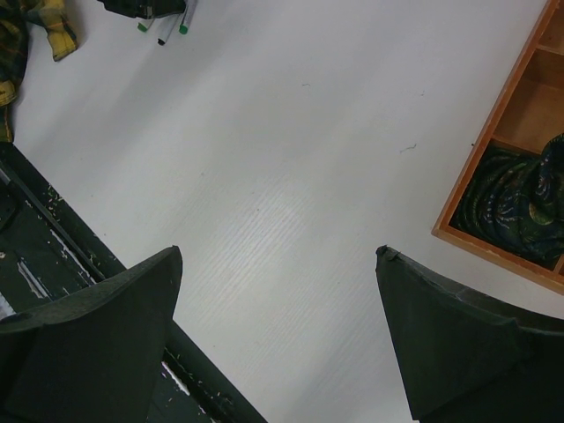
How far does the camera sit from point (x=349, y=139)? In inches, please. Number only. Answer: 14.4
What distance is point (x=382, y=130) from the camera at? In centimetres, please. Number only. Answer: 35.8
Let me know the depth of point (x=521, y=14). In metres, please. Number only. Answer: 0.335
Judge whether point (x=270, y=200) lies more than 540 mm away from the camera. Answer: No.
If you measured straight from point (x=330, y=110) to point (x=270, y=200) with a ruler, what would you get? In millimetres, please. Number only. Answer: 119
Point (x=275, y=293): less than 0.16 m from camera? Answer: No.
